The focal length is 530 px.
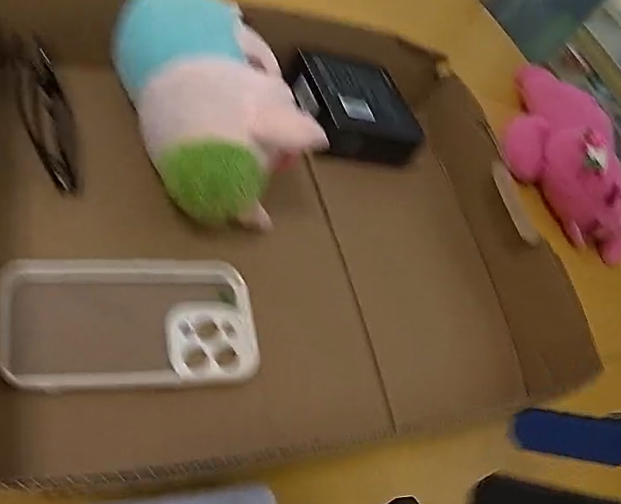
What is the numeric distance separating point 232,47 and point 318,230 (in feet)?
0.478

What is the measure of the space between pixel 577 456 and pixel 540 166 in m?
0.473

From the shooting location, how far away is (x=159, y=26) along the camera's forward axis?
1.055 feet

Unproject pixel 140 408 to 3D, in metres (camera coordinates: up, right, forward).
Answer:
(-0.085, -0.091, 0.269)

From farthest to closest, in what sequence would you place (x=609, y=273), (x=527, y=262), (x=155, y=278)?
(x=609, y=273) → (x=527, y=262) → (x=155, y=278)

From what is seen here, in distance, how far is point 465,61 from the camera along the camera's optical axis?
0.727m

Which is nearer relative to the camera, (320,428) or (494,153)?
(320,428)

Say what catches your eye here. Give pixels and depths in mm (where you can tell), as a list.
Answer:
- pink plush (571, 154): 557 mm
- clear phone case (126, 323)
- shallow cardboard box (445, 291): 428 mm
- black box (357, 103): 432 mm
- pastel plush toy (201, 103): 300 mm

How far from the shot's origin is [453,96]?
1.674 feet

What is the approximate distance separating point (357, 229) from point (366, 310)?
7.0 centimetres

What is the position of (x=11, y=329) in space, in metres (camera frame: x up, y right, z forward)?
(-0.039, -0.162, 0.255)

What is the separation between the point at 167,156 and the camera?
11.92 inches

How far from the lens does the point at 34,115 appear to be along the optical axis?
32.9 centimetres

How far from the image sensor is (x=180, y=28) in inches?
12.60

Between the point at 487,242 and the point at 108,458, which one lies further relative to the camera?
the point at 487,242

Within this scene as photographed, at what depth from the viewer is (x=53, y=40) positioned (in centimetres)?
35.6

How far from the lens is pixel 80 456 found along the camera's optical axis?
24.0 cm

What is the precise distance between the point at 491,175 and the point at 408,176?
78 millimetres
